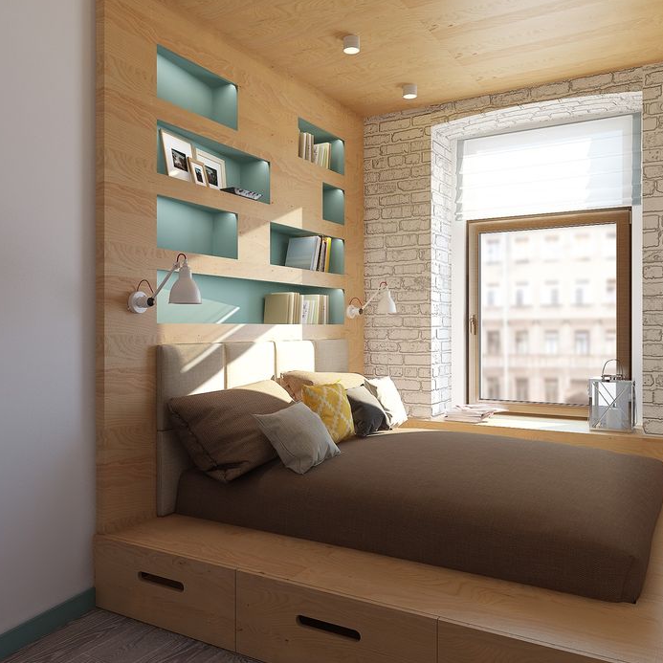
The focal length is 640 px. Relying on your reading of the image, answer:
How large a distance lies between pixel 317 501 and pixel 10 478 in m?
1.13

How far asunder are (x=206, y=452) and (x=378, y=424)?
3.55ft

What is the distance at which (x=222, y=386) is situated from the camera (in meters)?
3.13

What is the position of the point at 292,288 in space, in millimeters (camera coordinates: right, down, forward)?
(-253, -277, 4094)

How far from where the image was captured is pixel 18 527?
2.33 m

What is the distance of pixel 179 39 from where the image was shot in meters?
2.98

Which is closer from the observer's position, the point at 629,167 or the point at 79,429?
the point at 79,429

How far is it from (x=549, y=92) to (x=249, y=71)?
191 cm

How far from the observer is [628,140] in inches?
163

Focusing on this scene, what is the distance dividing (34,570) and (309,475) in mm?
1094

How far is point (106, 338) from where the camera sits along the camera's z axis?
8.46ft

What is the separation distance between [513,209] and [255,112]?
6.70 feet

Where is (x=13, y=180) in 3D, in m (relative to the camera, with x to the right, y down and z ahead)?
(-1.15, -0.55, 2.29)

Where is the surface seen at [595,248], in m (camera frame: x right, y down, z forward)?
(1.83, -0.58, 4.42)

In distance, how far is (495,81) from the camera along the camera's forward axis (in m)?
3.97

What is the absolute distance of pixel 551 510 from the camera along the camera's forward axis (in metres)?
2.18

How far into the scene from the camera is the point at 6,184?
226 cm

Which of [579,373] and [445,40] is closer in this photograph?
[445,40]

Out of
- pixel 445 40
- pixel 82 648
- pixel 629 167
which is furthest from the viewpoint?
pixel 629 167

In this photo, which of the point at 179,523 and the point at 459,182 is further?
the point at 459,182

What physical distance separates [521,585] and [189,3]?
2791 millimetres

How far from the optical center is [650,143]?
3702mm

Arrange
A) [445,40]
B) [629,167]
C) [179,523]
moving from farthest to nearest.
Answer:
1. [629,167]
2. [445,40]
3. [179,523]
